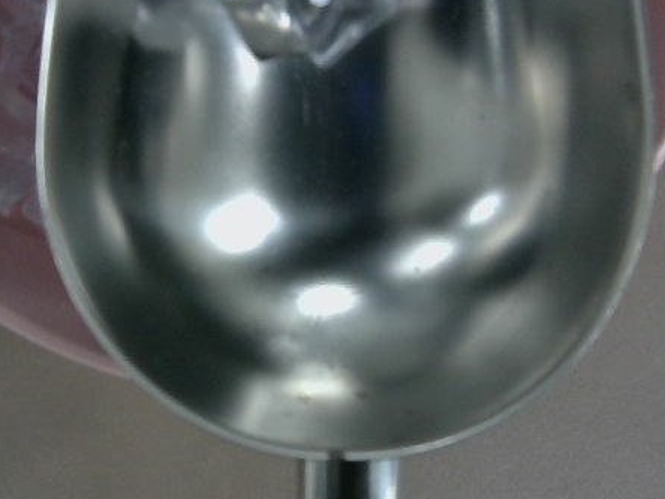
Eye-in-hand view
(1) Of pixel (45, 147) and pixel (637, 288), which has the smaller depth?
1. pixel (45, 147)
2. pixel (637, 288)
Solution: 1
(2) How far is pixel (499, 370) from me, looking through this camera?
1. 3cm
2. 13cm
3. 6cm
4. 1cm
Solution: 2
(3) What is the depth value of pixel (471, 224)?
1. 14cm
2. 28cm
Solution: 1
(4) In this picture, how far from the camera is pixel (512, 233)?
1. 61cm
2. 23cm
3. 37cm
4. 14cm
Solution: 4
(5) camera to pixel (448, 262) distance pls
1. 2cm
2. 7cm
3. 3cm
4. 14cm
Solution: 4
